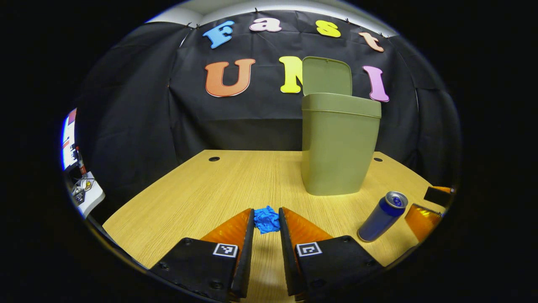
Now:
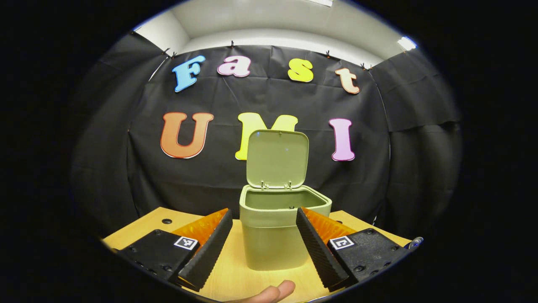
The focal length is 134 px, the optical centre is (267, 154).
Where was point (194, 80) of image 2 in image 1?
[229, 37]
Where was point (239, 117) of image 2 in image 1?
[280, 59]
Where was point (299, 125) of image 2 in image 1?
hidden
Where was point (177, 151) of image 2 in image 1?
[223, 91]
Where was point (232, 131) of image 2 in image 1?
[275, 70]
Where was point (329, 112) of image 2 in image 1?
[361, 61]
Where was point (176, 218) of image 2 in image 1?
[223, 155]
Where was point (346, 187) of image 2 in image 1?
[383, 127]
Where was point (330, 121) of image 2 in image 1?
[364, 67]
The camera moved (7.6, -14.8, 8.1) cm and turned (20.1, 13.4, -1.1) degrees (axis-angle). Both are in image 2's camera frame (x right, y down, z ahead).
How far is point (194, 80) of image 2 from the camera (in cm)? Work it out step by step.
Match in image 1: (229, 37)
Lens distortion: too large to triangulate
Depth by eye ≈ 63.9 cm
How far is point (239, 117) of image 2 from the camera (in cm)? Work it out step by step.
Match in image 1: (280, 59)
Lens distortion: too large to triangulate
Depth by eye ≈ 70.3 cm
